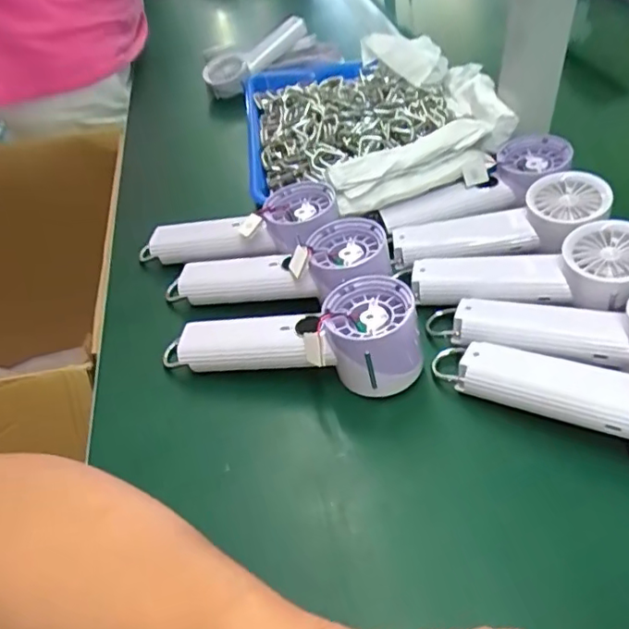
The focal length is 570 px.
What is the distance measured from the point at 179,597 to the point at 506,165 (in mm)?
441

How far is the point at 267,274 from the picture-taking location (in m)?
0.466

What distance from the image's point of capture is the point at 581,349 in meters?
0.386

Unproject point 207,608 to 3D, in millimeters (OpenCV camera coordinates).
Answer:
(-42, 115, 225)

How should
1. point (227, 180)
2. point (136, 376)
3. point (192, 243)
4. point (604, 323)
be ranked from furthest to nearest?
1. point (227, 180)
2. point (192, 243)
3. point (136, 376)
4. point (604, 323)

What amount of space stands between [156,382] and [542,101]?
42.3 cm

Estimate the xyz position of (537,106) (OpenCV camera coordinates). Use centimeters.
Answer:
(20.6, -19.2, 53.0)

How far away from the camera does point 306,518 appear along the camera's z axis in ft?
1.172

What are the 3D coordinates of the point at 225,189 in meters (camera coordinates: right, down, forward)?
(-0.175, -0.245, 1.124)

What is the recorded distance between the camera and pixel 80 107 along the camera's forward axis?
804 mm

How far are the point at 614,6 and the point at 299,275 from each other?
98.6 centimetres

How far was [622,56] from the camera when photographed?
1.137 meters

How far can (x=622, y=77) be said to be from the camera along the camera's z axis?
46.35 inches

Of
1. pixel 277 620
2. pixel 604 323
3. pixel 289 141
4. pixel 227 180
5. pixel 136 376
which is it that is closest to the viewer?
pixel 277 620

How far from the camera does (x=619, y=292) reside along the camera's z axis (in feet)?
1.291

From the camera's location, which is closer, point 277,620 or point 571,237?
point 277,620

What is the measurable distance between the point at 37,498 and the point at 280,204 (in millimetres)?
298

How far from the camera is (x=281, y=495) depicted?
0.375m

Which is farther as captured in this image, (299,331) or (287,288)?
(287,288)

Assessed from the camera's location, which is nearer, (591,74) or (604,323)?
(604,323)

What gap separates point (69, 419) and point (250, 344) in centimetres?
17.1

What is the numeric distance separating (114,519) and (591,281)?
343 mm

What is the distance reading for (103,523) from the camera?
0.278 metres
